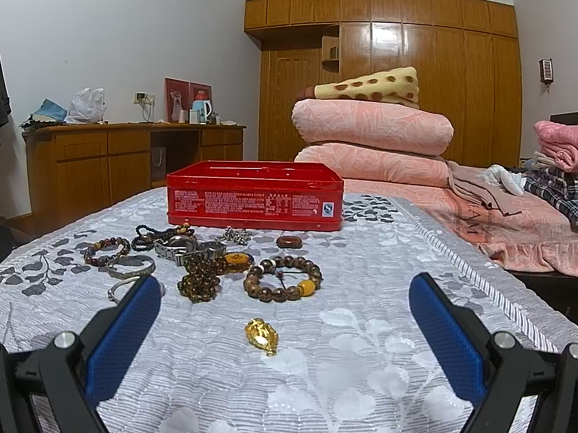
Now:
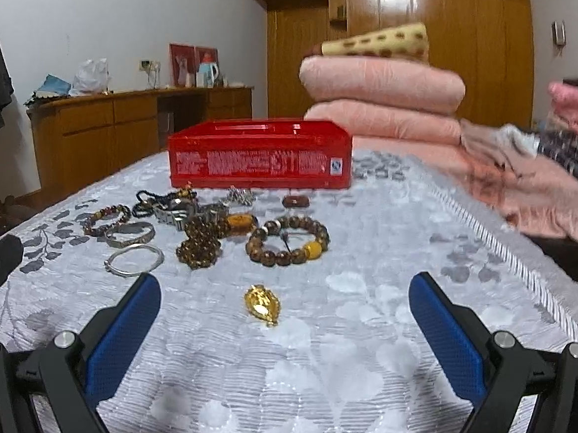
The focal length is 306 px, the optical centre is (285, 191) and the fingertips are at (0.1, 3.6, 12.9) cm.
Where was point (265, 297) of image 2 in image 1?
[265, 329]
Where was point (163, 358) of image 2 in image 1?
[170, 382]
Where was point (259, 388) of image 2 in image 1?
[261, 409]
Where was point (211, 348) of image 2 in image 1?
[215, 373]
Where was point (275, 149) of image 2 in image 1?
[270, 191]
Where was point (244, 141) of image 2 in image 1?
[240, 183]
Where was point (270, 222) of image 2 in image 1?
[266, 261]
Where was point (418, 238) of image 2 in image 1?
[405, 277]
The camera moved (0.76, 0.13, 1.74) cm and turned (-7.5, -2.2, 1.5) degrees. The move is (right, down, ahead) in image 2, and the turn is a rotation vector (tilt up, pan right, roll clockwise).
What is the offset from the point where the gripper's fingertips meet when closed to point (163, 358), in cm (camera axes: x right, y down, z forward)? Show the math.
Match in image 1: (170, 382)
Lens distortion: large, but it has little effect on this depth
Without the rotation = (170, 382) rotated by (7.5, 2.2, -1.5) degrees = (195, 331)
Parallax in x = 195 − 163 = 32 px
Pixels from centre = 195 − 285 = -90 px
Depth = (focal length × move right − pixels from centre × move ahead) / parallax = (306 × 0.76 − (-90) × 1.74) / 32 = (232.56 − (-156.6)) / 32 = 389.16 / 32 = 12.2 cm
Right of the camera ≈ -5.8 cm
Down from the camera ≈ 8.0 cm
Offset = (right, down, depth) − fingertips = (-5.8, 8.0, 12.2) − (0.1, 3.6, 12.9) = (-5.9, 4.4, -0.7) cm
Between the fingers? no
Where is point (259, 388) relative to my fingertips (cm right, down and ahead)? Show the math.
Match in image 1: (261, 409)
Lens distortion: too large to triangulate
Depth ≈ 11.5 cm
Right of the camera ≈ -1.2 cm
Down from the camera ≈ 8.8 cm
Offset = (right, down, depth) − fingertips = (-1.2, 8.8, 11.5) − (0.1, 3.6, 12.9) = (-1.3, 5.2, -1.4) cm
Between the fingers? no
